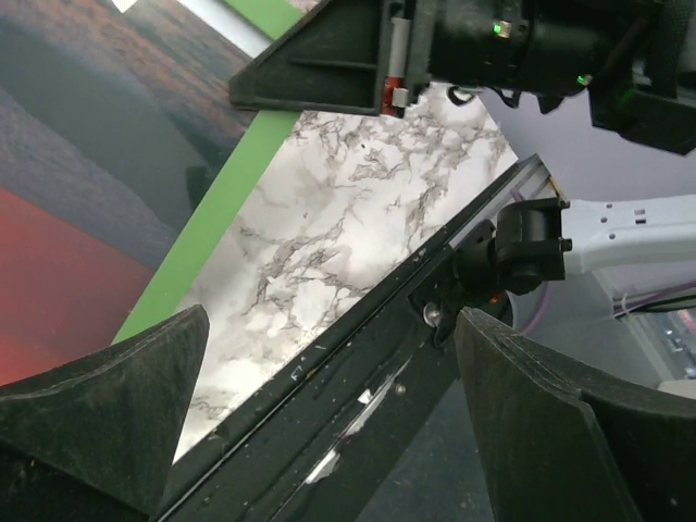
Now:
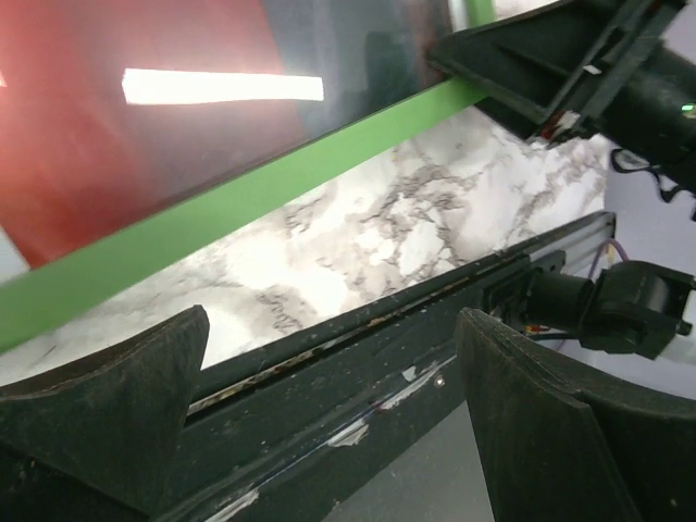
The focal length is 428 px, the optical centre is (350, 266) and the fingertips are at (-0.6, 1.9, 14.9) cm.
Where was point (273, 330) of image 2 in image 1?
[209, 421]
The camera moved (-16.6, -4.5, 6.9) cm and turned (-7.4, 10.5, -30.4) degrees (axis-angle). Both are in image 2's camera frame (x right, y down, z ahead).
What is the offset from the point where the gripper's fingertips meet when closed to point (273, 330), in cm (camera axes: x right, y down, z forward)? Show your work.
Match in image 1: (209, 421)
Lens distortion: small
With the camera's turn undone = (209, 421) rotated by (7.4, -10.5, 30.4) degrees = (73, 256)
Disparity in x = 73 − 273 = -200 px
Pixels from centre = 73 − 350 = -277 px
Depth = (focal length × move right − pixels from centre × move ahead) ÷ disparity = (428 × (-16.6) − (-277) × 6.9) ÷ (-200) = (-7104.8 − (-1911.3)) ÷ (-200) = -5193.5 ÷ (-200) = 26.0 cm
Right of the camera = (x − centre x) × depth ÷ focal length = (273 − 350) × 26.0 ÷ 428 = -4.7 cm
Down from the camera = (y − centre y) × depth ÷ focal length = (330 − 266) × 26.0 ÷ 428 = 3.9 cm
Offset = (right, down, depth) − fingertips = (-4.7, 3.9, 26.0) − (-0.6, 1.9, 14.9) = (-4.1, 2.0, 11.1) cm
Is that point where the fingertips would close? no
